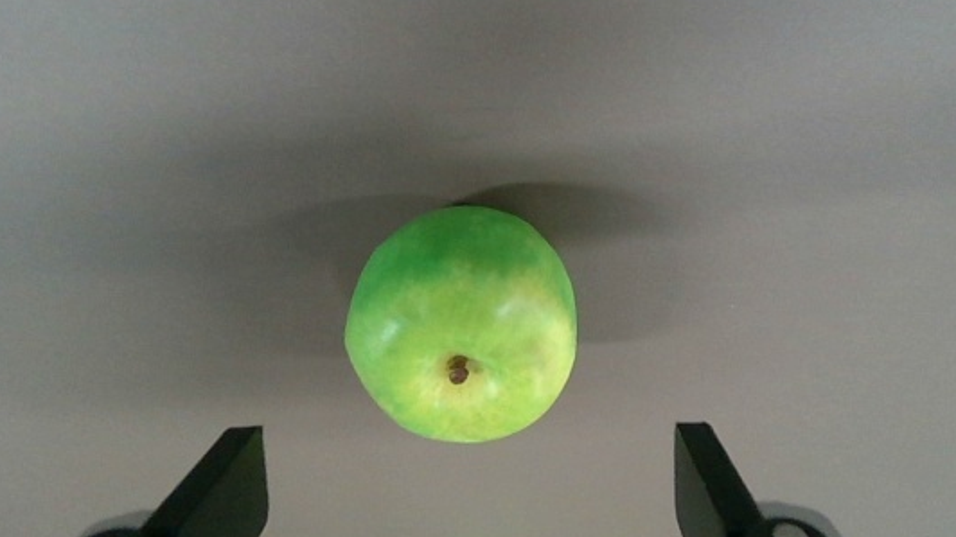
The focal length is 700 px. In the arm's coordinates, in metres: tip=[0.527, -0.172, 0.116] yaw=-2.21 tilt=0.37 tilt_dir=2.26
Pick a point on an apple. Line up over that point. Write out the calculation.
Apple: at (460, 324)
Where the gripper would land: (502, 259)
Gap right in the image ≈ -0.011 m
Gap up in the image ≈ -0.013 m
Image right, in the arm's axes = (cos(yaw), sin(yaw)) = (cos(-2.21), sin(-2.21)) = (-0.597, -0.803)
Image up, in the arm's axes = (-sin(yaw), cos(yaw)) = (0.803, -0.597)
Move = gap right · image right + gap up · image up = -0.011 · (-0.597, -0.803) + (-0.013) · (0.803, -0.597) = (-0.004, 0.017) m
Goal = tip + move = (0.527, -0.172) + (-0.004, 0.017) = (0.523, -0.155) m
Length of the move = √((-0.004)² + 0.017²) = 0.017 m
Lined up already (within 0.02 m)? 0.017 < 0.02, so yes
